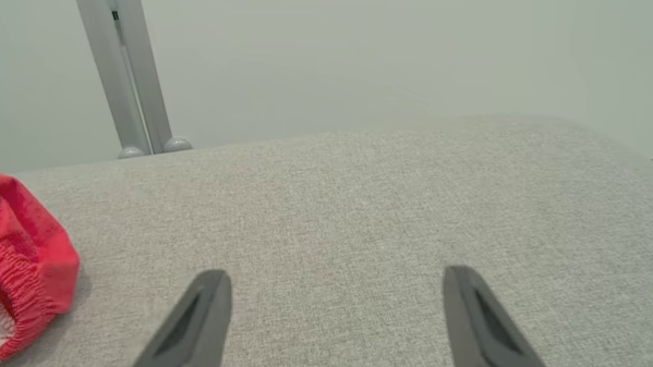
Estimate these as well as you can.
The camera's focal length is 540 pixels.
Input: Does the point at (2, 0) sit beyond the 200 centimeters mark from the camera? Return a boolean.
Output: False
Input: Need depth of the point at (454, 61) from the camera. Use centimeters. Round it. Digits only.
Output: 83
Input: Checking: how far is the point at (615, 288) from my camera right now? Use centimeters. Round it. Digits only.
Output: 27
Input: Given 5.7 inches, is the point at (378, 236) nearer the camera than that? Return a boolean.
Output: False
